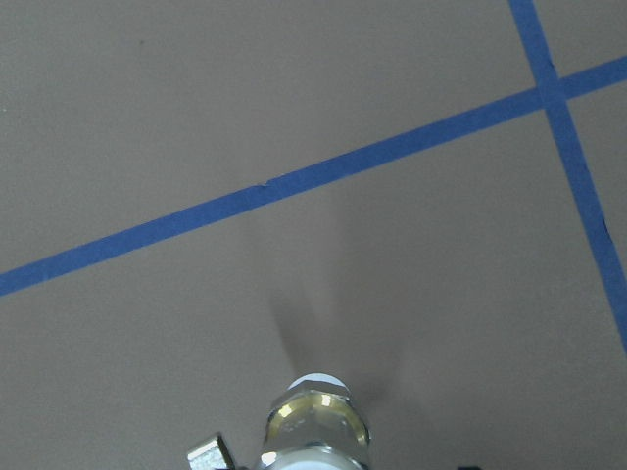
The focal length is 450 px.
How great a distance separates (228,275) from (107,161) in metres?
0.076

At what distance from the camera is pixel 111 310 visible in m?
0.210

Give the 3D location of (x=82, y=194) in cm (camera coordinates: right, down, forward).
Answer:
(-10.6, -2.0, 20.9)

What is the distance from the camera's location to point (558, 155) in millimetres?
201

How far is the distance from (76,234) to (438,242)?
16.5 cm

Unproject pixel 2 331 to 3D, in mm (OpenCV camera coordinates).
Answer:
(-146, 44, 213)

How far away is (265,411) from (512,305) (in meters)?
0.122

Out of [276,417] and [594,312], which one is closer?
[276,417]

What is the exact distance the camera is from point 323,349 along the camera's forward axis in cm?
20.8

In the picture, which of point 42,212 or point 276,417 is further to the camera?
point 42,212

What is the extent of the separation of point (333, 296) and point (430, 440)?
0.080 meters

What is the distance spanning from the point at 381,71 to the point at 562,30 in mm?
81

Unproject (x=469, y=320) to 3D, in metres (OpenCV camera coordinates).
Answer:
(0.070, 0.038, 0.205)

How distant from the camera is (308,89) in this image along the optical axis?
203mm

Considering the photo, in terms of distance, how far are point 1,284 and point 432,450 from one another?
214 millimetres

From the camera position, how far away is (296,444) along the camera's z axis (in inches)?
5.87

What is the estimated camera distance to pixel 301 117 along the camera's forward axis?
204 millimetres

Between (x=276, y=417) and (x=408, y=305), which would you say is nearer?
(x=276, y=417)

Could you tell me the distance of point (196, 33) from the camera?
20.4cm

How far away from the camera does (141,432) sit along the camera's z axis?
21.2cm

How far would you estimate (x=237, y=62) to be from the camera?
0.669ft
